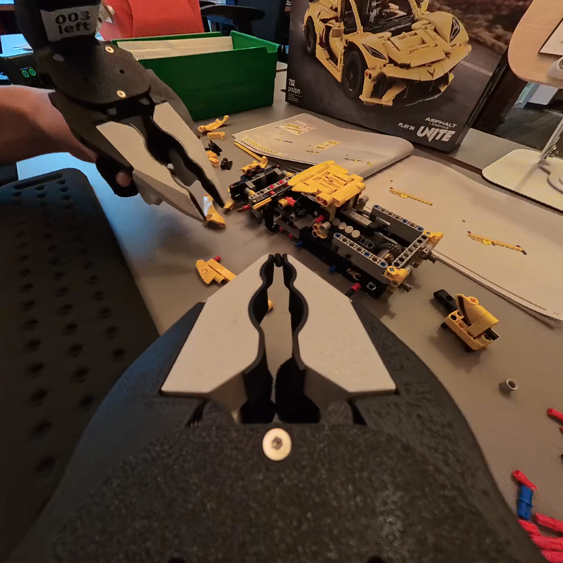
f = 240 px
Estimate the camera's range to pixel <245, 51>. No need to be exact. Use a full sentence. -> In camera coordinates, pixel <245, 51> has a depth of 45 cm.
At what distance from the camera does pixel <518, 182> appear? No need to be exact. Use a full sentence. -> The z-distance from the camera to pixel <518, 182> is 35 cm.
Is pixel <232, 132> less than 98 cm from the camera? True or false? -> True.
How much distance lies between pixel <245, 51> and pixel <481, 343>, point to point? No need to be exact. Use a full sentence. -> The straight-line distance between pixel <245, 51> and pixel <481, 343> is 60 cm.
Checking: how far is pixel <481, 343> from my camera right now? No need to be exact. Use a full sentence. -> Pixel <481, 343> has a depth from the camera of 18 cm.
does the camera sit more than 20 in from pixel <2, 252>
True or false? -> False.
